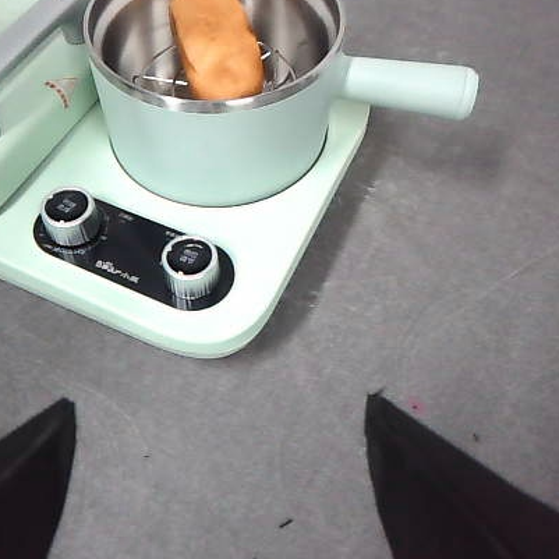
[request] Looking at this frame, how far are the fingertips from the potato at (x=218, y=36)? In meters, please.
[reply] 0.302 metres
